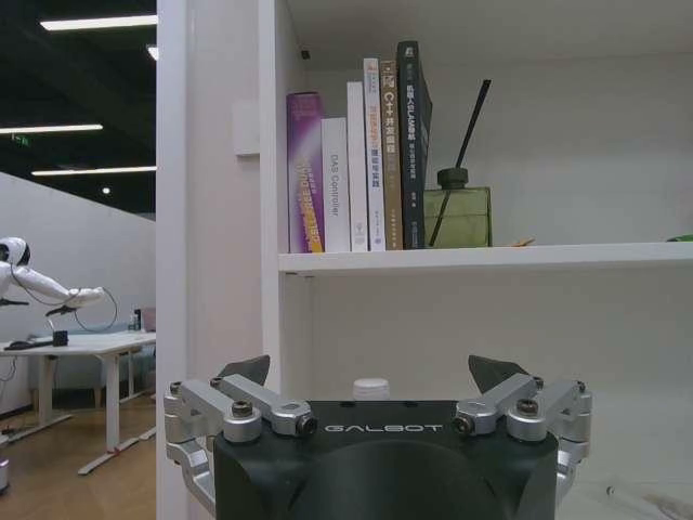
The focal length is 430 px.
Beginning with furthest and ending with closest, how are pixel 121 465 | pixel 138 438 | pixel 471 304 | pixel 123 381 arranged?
pixel 123 381 → pixel 138 438 → pixel 121 465 → pixel 471 304

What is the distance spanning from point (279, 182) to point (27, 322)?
402.0 cm

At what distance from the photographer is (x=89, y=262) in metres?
4.495

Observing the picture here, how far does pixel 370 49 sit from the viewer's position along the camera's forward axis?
647 millimetres

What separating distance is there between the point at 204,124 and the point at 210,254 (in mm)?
226

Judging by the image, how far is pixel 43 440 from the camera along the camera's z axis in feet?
10.161

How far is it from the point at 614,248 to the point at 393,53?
1.421 feet

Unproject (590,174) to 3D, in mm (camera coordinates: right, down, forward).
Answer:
(389, -146, 671)

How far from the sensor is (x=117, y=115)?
5.389 meters

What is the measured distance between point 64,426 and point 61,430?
0.424ft

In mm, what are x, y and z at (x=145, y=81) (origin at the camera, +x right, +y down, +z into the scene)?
(-2485, -2298, 5259)

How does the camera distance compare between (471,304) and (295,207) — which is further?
(471,304)

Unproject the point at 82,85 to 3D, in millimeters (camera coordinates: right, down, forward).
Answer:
(-2917, -2018, 4697)

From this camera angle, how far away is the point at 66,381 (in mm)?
3820

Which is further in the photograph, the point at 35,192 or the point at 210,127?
the point at 35,192

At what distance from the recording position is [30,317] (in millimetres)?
3553

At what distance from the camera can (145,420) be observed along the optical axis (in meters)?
3.554

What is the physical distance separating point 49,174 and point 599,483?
24.665 feet

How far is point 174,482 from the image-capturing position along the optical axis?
26.92 inches

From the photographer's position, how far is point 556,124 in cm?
67.8

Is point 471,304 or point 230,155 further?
point 230,155

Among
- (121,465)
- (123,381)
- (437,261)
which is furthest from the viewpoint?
(123,381)

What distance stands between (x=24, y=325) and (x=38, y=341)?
0.724 m
